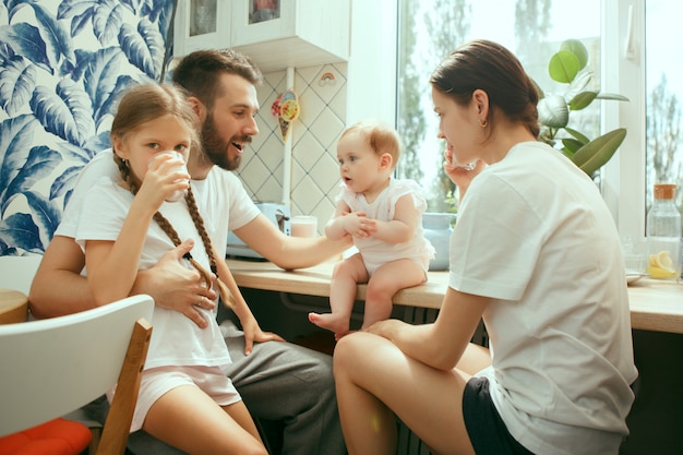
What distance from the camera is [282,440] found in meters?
1.65

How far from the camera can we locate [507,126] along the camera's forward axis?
1.12 metres

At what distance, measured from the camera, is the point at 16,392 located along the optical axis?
26.3 inches

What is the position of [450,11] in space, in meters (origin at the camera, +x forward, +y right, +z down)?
(2.44, 0.50, -1.00)

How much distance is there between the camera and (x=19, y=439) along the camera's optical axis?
103 centimetres

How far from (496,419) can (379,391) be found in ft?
0.85

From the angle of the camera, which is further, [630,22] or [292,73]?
[292,73]

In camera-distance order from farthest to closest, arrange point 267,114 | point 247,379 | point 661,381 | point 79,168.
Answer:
point 267,114, point 79,168, point 661,381, point 247,379

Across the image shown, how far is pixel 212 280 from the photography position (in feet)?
4.46

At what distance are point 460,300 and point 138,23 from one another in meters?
2.07

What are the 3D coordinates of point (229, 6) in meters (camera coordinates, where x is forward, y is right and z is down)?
(2.26, -0.48, -0.95)

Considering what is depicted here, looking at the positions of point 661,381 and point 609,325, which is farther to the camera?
point 661,381

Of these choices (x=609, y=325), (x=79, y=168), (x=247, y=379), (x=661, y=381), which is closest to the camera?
(x=609, y=325)

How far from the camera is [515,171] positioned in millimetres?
963

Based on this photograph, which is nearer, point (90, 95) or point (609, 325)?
point (609, 325)

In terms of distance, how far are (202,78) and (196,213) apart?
1.67ft

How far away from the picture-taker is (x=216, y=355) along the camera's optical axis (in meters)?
1.29

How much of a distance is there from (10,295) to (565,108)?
1.79 meters

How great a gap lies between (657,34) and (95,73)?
2220 millimetres

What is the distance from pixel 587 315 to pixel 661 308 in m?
0.37

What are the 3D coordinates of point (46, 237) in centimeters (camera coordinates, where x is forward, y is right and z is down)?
(205, -115, 4)

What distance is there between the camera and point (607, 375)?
935 mm

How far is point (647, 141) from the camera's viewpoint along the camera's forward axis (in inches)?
77.7
